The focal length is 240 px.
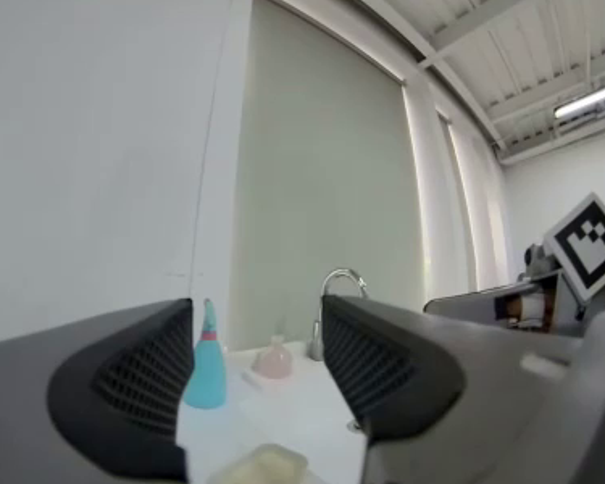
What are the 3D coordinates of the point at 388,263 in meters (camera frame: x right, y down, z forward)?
(0.454, 0.123, 1.321)

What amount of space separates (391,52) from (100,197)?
81.93 inches

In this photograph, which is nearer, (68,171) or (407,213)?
(68,171)

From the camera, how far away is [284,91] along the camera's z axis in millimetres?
962

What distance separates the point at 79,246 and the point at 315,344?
0.632 m

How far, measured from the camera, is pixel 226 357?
58.4cm

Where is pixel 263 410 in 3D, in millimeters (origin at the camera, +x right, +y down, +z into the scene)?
(-64, 342, 460)

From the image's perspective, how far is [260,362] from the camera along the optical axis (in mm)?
574

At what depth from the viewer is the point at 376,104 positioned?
148.7 centimetres

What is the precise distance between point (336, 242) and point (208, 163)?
2.176ft

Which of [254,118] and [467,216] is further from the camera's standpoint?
[467,216]

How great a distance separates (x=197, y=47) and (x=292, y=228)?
2.377ft

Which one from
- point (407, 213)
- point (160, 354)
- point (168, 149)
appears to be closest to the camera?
point (160, 354)

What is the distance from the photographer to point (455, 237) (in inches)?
64.01

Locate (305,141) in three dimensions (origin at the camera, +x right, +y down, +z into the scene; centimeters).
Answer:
(2.4, -44.0, 101.2)

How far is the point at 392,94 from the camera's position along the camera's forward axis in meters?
1.699

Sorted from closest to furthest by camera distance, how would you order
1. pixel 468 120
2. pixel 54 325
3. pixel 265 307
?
pixel 54 325 < pixel 265 307 < pixel 468 120

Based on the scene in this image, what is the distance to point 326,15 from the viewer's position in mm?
1145

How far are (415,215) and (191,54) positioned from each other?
1566 mm

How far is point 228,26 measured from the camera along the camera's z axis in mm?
632

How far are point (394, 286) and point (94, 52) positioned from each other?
5.269 ft

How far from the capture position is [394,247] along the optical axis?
137.5 cm

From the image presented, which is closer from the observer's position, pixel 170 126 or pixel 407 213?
pixel 170 126
